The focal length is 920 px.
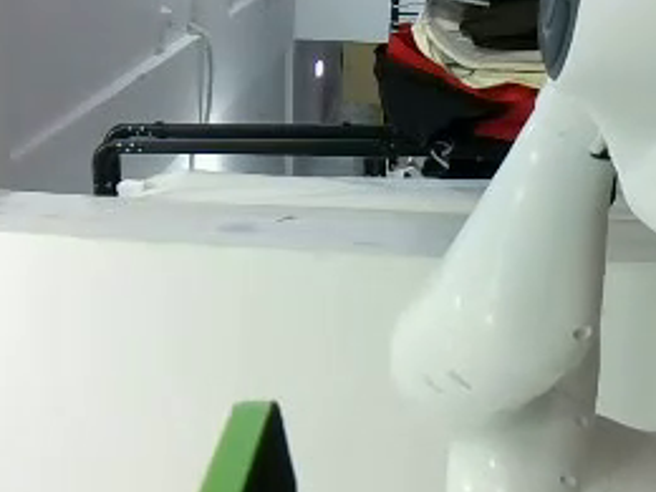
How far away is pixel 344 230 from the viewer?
5.484 feet

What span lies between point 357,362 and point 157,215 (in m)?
0.497

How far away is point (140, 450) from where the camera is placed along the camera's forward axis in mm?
1812

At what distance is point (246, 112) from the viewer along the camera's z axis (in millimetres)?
4562

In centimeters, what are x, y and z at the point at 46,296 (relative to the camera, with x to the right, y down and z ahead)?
(-55.9, 10.6, 176.2)

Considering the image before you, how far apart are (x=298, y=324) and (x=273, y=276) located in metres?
0.096

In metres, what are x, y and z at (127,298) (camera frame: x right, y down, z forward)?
(-0.382, 0.103, 1.716)

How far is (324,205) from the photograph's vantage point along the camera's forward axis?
182.2 centimetres

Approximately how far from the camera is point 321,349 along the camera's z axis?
163.3 cm

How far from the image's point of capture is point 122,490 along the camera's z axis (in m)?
1.858

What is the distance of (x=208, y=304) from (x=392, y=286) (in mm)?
352

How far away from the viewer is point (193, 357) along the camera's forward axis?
171.6 centimetres

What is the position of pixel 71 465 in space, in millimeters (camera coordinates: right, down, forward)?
(-554, 465, 1875)

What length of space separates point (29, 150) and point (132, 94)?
2.499 ft

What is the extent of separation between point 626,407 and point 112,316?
97.2 cm

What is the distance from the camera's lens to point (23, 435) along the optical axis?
188.4 cm

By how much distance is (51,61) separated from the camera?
250.3 cm
